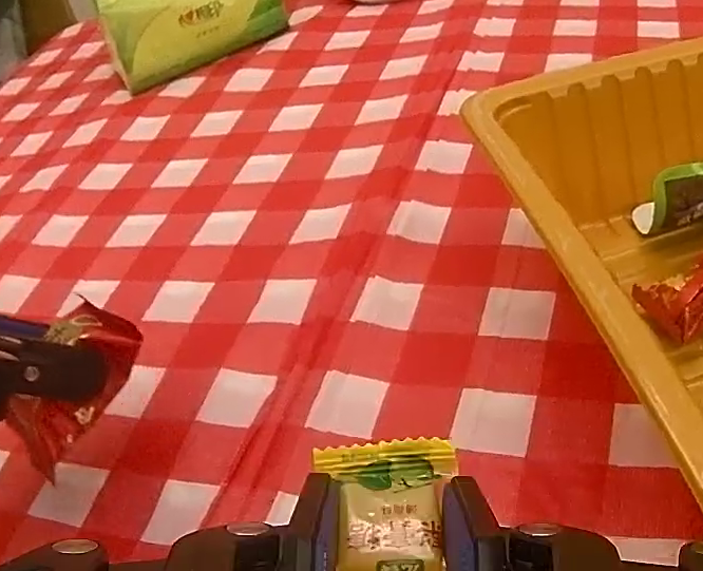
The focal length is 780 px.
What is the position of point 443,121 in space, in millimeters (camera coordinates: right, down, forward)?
(51, -91, 431)

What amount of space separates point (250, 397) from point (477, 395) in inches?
3.50

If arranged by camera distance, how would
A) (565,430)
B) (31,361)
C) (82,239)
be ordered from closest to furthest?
1. (31,361)
2. (565,430)
3. (82,239)

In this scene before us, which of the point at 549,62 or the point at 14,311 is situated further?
the point at 549,62

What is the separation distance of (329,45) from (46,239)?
0.246m

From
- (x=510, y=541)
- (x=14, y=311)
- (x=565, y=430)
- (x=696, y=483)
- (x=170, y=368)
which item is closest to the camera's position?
(x=510, y=541)

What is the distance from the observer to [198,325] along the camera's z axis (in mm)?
349

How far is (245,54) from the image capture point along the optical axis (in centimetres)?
58.3

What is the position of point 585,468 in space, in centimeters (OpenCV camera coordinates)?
(7.7, 6.0, 24.9)

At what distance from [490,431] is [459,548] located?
165 millimetres

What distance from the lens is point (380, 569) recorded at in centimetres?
13.0

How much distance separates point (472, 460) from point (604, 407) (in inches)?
1.99

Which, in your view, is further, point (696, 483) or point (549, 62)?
point (549, 62)

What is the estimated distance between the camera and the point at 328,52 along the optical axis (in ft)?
1.800

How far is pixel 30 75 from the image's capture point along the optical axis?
2.260 ft

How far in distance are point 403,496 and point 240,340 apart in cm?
20.5

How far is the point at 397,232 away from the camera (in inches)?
14.28

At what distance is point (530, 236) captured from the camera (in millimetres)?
344

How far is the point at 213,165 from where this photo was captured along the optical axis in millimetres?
460

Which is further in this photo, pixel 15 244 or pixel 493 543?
pixel 15 244

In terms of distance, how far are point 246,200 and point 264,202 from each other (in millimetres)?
11

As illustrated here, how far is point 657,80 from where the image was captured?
318 mm

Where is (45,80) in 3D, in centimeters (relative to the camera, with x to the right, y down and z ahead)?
(-27.8, -18.6, 66.4)
